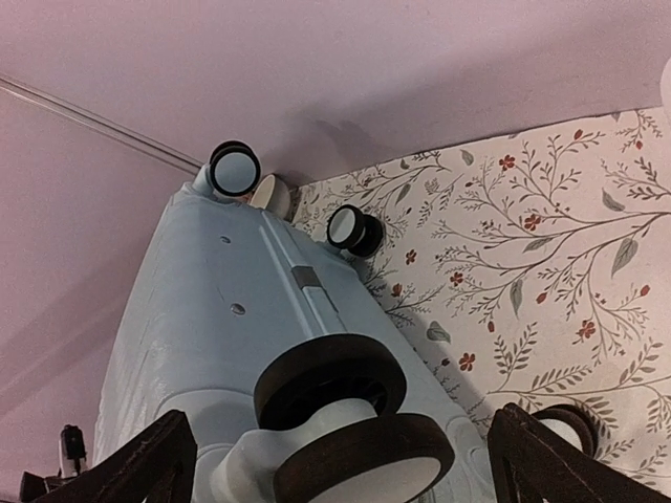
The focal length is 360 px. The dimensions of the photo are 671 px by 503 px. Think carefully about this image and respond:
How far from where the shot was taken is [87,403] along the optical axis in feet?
2.13

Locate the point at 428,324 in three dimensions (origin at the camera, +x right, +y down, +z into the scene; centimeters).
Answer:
(8.8, 7.3, 33.6)

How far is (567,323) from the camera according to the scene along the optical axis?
221 millimetres

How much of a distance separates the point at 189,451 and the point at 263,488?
0.082ft

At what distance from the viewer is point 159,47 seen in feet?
1.17

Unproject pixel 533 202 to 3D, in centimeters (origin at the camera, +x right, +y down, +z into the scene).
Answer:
(17.2, -4.1, 28.2)

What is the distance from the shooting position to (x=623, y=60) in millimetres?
177

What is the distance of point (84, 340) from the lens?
0.66 meters

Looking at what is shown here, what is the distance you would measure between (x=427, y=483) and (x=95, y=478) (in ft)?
0.30

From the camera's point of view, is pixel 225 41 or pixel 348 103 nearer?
pixel 225 41

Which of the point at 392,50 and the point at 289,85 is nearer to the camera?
the point at 392,50

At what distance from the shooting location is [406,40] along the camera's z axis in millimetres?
259

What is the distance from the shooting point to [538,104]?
269mm

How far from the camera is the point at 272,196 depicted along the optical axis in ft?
2.16

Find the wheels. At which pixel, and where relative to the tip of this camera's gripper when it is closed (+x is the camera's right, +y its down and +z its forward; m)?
[336, 388], offset (-0.002, -0.008, 0.015)

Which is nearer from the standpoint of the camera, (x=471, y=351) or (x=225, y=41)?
(x=471, y=351)

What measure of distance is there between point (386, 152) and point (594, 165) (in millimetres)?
281

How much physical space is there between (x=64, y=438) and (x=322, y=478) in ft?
1.90
